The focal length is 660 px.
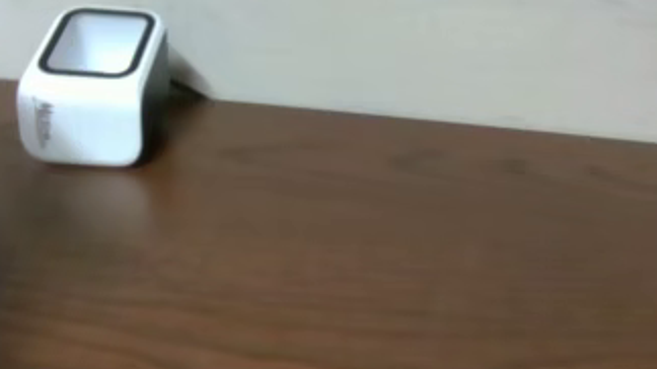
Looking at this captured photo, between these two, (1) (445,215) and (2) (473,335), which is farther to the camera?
(1) (445,215)

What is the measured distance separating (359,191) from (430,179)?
0.200 ft

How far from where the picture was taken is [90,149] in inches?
19.24

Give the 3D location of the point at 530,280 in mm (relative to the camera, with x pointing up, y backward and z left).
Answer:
(-60, -396, -125)

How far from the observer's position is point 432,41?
1.861 feet

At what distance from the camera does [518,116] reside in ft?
1.924

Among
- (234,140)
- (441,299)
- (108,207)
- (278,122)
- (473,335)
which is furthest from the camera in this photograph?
(278,122)

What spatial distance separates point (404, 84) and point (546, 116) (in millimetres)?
132

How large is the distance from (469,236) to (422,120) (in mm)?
187

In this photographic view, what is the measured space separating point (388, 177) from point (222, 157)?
0.428 feet

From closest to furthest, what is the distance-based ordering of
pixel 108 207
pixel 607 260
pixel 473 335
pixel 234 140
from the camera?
pixel 473 335 < pixel 607 260 < pixel 108 207 < pixel 234 140

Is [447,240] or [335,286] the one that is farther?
[447,240]

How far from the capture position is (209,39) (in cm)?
59.7

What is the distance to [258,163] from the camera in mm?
515

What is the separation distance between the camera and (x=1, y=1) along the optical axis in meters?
0.610

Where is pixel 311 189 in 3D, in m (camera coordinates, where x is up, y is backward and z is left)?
(-0.004, -0.483, 0.011)

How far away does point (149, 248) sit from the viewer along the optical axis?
1.359ft

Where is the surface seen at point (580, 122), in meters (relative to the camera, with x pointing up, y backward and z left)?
(0.056, -0.579, -0.229)

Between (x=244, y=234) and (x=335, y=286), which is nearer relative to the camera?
(x=335, y=286)

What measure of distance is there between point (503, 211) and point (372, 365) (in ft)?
0.610

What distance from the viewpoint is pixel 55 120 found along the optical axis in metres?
0.480

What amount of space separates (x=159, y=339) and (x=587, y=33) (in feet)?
1.376

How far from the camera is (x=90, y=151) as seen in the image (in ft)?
1.606
